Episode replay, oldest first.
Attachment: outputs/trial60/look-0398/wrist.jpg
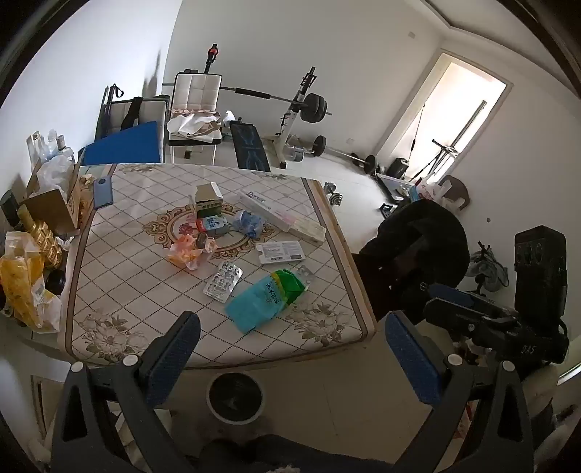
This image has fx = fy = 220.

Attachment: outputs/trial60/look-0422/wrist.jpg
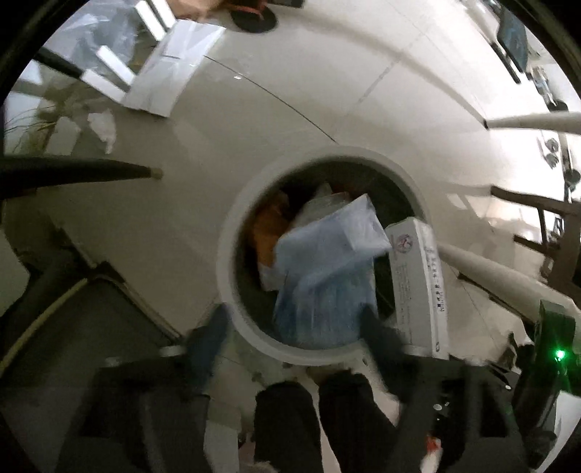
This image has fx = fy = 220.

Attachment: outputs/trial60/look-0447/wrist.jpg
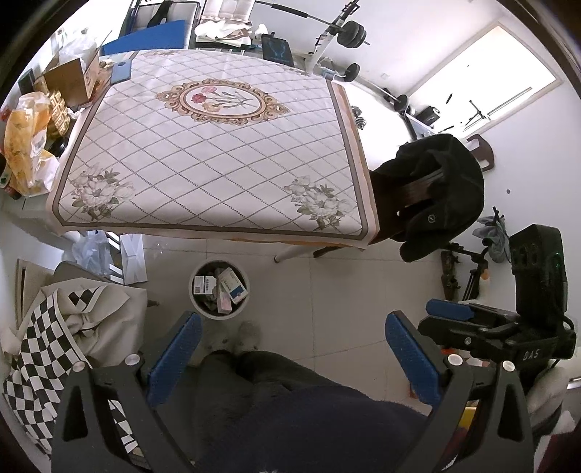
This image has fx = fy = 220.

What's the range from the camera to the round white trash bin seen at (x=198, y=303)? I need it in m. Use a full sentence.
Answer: The camera is separated from the round white trash bin seen at (x=198, y=303) by 0.829 metres.
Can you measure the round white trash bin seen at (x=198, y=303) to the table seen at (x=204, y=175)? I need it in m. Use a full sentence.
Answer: The estimated distance from the table seen at (x=204, y=175) to the round white trash bin seen at (x=198, y=303) is 0.564 metres.
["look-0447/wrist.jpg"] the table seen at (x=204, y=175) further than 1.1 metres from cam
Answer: no
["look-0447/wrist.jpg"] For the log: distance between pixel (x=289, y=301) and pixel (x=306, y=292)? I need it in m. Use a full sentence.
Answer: The straight-line distance between pixel (x=289, y=301) and pixel (x=306, y=292) is 0.119 metres.
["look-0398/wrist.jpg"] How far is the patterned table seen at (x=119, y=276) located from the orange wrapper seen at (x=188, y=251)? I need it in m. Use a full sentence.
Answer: As the crow flies, the patterned table seen at (x=119, y=276) to the orange wrapper seen at (x=188, y=251) is 0.186 metres.
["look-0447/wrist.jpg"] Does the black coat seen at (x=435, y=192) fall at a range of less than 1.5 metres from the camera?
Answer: yes
